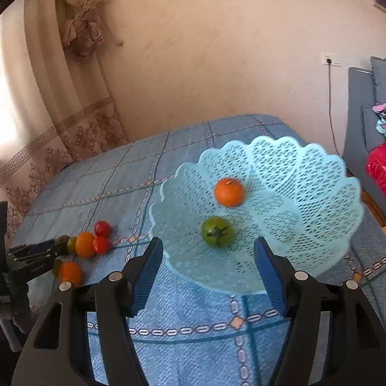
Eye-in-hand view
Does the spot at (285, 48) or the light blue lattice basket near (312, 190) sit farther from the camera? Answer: I'd go with the spot at (285, 48).
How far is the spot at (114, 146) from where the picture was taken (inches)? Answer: Roughly 46.8 inches.
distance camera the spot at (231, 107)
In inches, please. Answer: Maybe 41.7 inches.
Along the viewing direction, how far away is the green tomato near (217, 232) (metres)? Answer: The camera is 0.171 metres from the green tomato near (217, 232).
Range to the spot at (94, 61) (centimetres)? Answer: The camera is 80.7 centimetres from the spot at (94, 61).
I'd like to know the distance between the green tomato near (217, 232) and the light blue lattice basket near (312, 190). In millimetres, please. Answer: That's roughly 126 millimetres.
